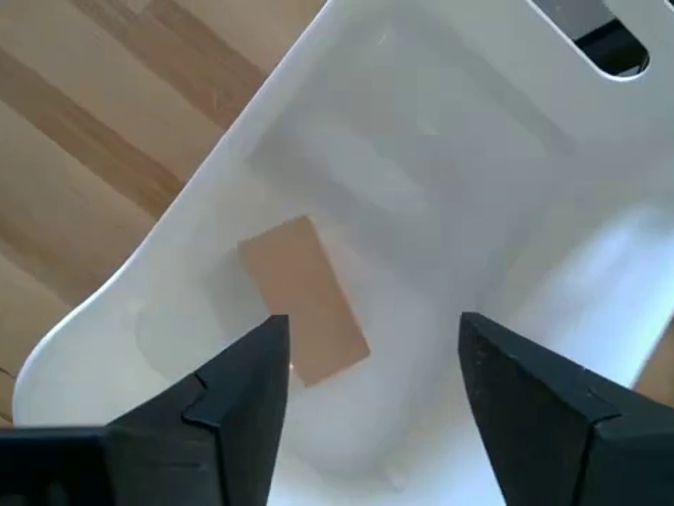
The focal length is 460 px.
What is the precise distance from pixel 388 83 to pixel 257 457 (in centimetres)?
16.4

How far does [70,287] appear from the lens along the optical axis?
171 mm

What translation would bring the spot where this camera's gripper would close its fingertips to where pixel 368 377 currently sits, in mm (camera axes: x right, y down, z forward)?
(4, 35, 88)

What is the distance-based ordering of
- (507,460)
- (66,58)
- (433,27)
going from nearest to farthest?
(507,460) < (66,58) < (433,27)

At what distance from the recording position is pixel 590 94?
0.176 meters

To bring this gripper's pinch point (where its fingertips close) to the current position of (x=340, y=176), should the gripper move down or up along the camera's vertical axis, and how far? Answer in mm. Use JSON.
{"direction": "up", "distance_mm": 51}

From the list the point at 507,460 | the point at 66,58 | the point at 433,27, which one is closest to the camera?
the point at 507,460

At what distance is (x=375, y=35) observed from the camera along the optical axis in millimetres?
194

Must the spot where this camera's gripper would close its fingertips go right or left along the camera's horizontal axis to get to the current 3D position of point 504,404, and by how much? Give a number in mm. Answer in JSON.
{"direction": "right", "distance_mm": 20}

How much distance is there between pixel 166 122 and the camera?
0.178 meters

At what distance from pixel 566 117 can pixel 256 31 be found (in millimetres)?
135

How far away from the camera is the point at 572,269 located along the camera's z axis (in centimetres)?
18.4

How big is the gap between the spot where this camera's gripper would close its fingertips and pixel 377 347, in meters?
0.092

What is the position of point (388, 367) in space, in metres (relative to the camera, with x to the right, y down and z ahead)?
(0.022, 0.050, 0.199)

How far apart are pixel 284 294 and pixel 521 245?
113mm

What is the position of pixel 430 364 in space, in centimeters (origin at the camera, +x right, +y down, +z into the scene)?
(4.2, 5.0, 20.2)

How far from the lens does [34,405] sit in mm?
99

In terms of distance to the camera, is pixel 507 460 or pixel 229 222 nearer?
pixel 507 460

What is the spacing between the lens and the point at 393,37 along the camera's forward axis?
0.196 metres

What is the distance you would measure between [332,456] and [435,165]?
5.32 inches

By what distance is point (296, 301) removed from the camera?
18.8 centimetres

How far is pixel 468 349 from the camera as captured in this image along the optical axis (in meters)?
0.098

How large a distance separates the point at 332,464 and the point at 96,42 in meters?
0.195

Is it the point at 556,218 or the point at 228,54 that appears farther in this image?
the point at 556,218

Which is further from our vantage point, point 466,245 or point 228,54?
point 466,245

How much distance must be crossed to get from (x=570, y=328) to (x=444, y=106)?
10.6cm

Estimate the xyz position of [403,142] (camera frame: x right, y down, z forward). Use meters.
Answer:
(0.029, -0.048, 0.198)
